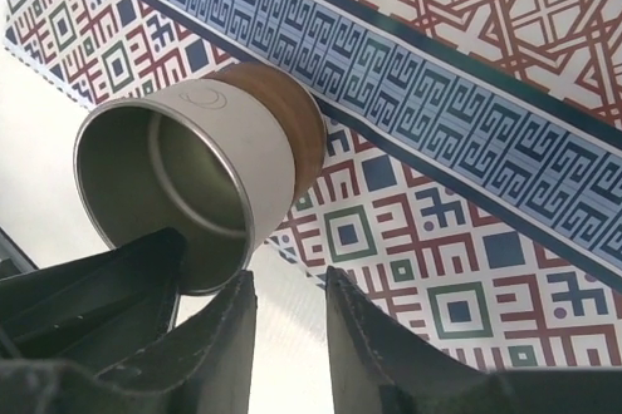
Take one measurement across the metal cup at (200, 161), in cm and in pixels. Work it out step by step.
True size ≈ 6.9 cm
Opposite edges: (121, 99), (278, 222)
Size in the image = √((278 - 121)² + (222 - 99)²) = 199 px
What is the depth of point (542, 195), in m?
0.186
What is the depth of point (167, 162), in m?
0.215
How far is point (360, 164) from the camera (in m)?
0.226
